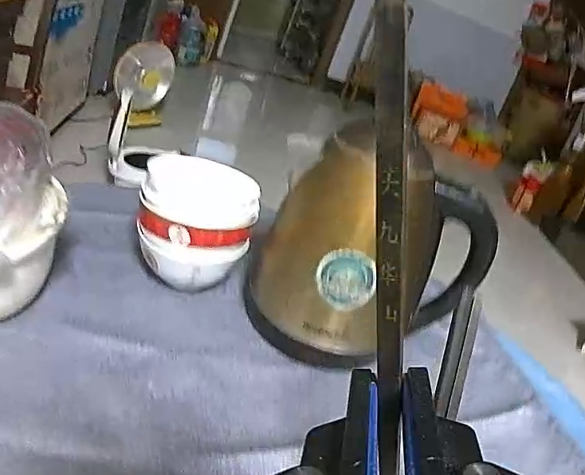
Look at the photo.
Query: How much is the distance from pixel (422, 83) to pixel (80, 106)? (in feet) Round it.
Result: 10 ft
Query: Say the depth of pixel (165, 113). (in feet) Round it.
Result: 9 ft
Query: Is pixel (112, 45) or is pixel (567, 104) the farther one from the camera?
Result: pixel (567, 104)
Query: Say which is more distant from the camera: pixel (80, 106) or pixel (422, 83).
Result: pixel (422, 83)
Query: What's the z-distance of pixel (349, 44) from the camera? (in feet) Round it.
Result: 14 ft
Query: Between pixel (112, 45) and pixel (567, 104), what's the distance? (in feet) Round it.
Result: 14 ft
